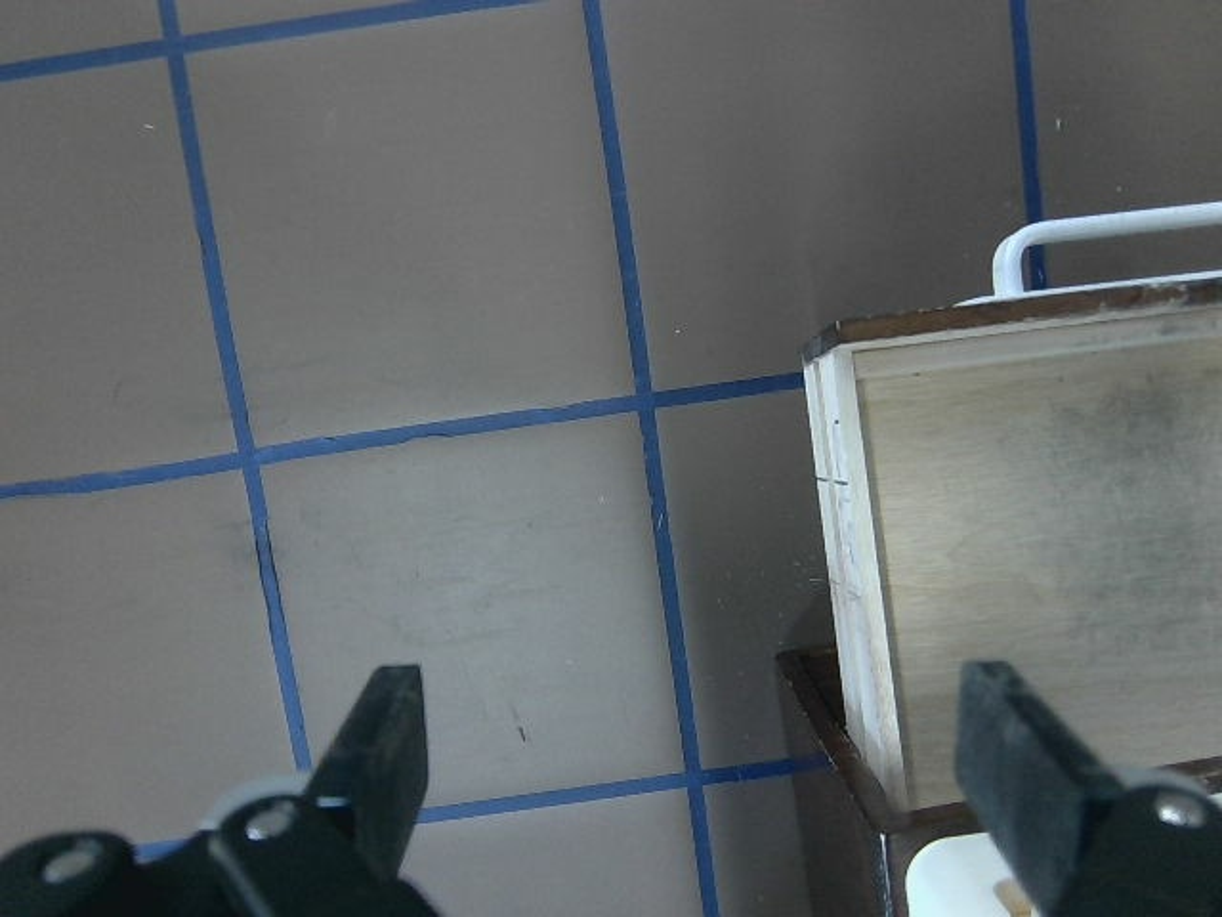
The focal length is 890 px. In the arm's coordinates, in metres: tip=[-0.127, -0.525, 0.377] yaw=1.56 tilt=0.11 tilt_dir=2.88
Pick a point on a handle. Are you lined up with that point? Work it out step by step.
Handle: pixel (1190, 214)
Going straight down, the gripper lands at: (642, 459)
Gap right in the picture ≈ 0.233 m
Gap up in the picture ≈ 0.117 m
Picture right, in the arm's axes = (cos(yaw), sin(yaw)) = (cos(1.56), sin(1.56)) = (0.011, 1.000)
Picture up, in the arm's axes = (-sin(yaw), cos(yaw)) = (-1.000, 0.011)
Move = gap right · picture right + gap up · picture up = 0.233 · (0.011, 1.000) + 0.117 · (-1.000, 0.011) = (-0.114, 0.234) m
Target = tip + move = (-0.127, -0.525) + (-0.114, 0.234) = (-0.241, -0.291) m
Length of the move = √((-0.114)² + 0.234²) = 0.260 m
Lined up (within 0.02 m)? 0.260 ≥ 0.02, so no
